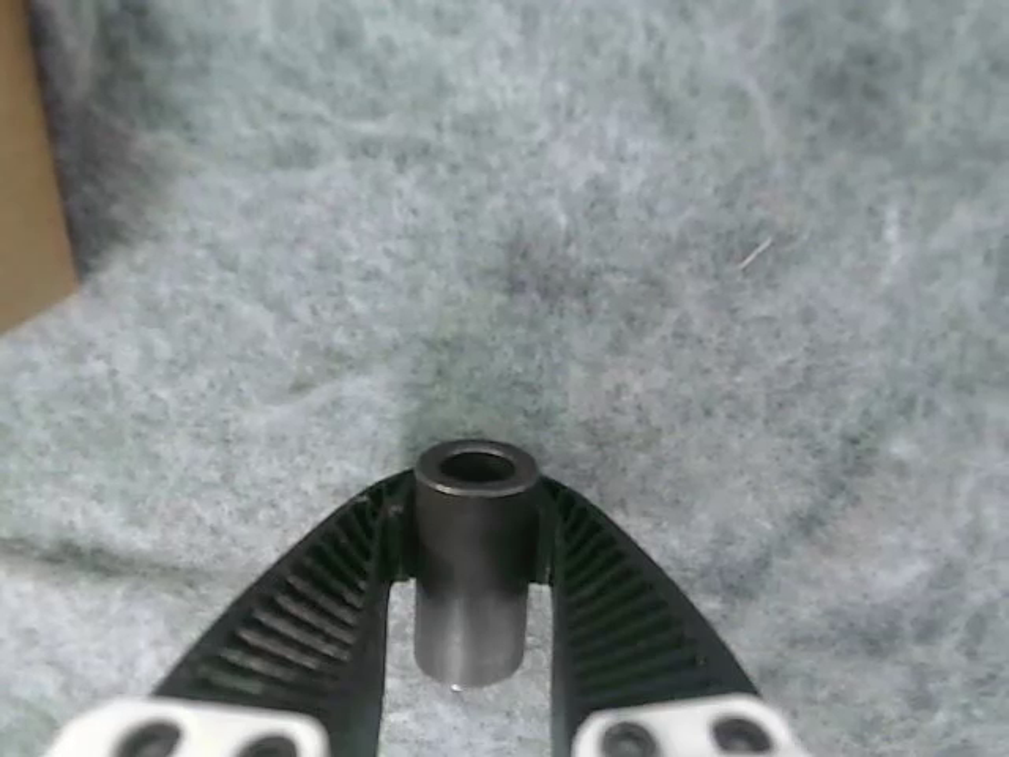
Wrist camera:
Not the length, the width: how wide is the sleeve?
Roughly 1.9 centimeters.
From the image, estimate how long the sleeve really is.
Roughly 3.9 centimeters.
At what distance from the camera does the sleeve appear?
Roughly 10.7 centimeters.
